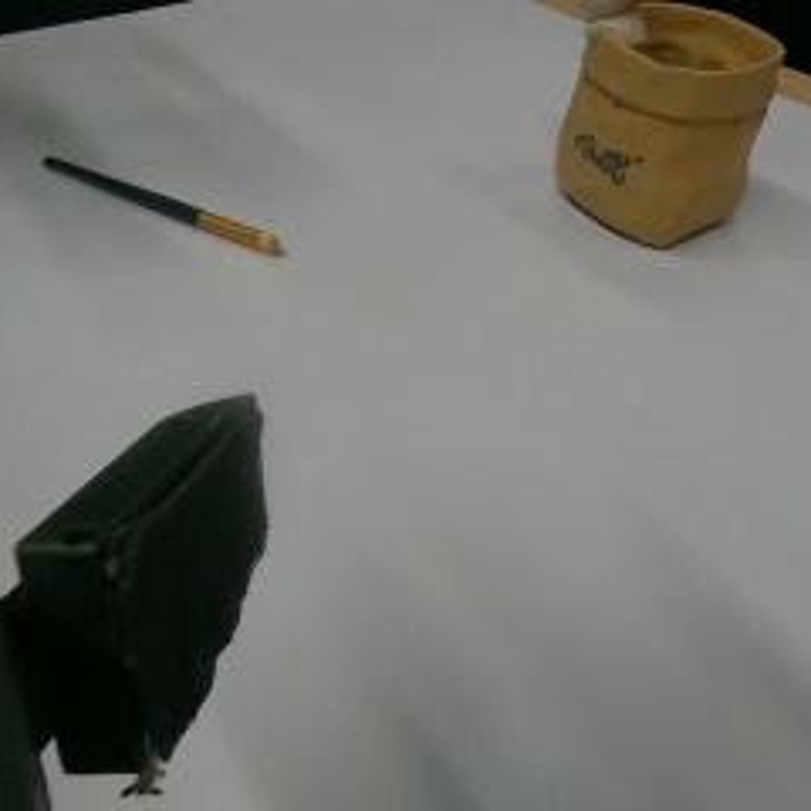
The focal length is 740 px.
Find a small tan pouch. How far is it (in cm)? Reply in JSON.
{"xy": [670, 126], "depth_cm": 28.1}
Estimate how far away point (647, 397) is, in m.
0.26
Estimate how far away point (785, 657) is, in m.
0.19
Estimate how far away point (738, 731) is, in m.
0.17
